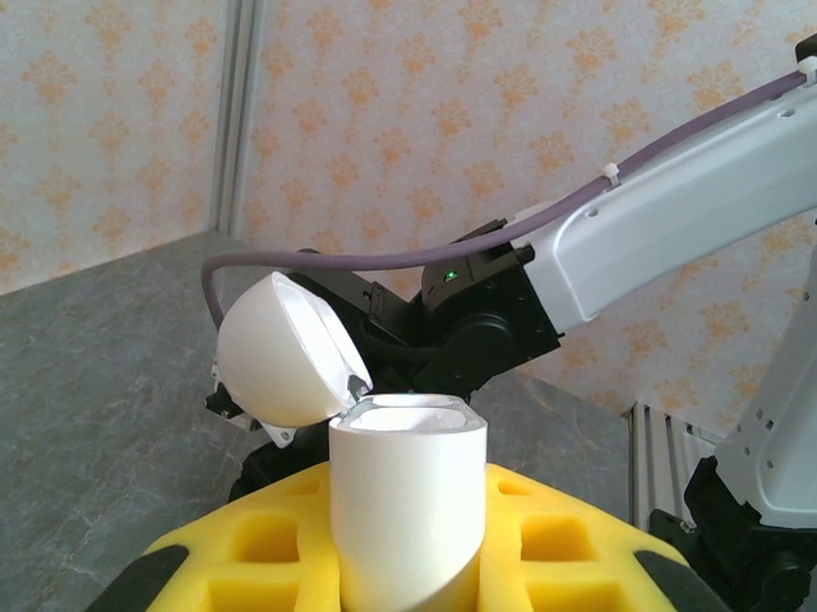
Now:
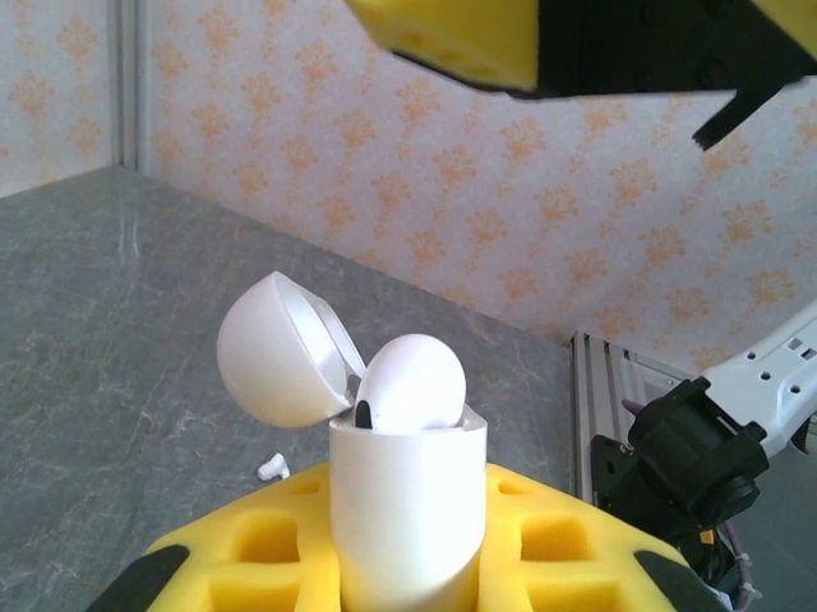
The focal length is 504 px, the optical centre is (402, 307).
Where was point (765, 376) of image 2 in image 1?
moved
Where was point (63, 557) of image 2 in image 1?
hidden
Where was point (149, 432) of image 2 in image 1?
[232, 472]
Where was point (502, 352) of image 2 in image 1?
[559, 419]
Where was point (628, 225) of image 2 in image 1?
[688, 299]
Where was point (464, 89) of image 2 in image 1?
[526, 170]
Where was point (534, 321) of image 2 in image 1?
[592, 390]
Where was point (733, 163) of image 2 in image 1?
[796, 243]
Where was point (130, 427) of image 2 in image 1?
[216, 466]
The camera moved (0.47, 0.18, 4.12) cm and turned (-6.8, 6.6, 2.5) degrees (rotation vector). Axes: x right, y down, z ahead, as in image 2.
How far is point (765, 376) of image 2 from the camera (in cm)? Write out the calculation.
In image 1: it moved, so can't triangulate
Depth by eye ≈ 35.4 cm
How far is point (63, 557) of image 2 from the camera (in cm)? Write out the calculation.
In image 1: hidden, so can't triangulate
Depth by eye ≈ 30.1 cm
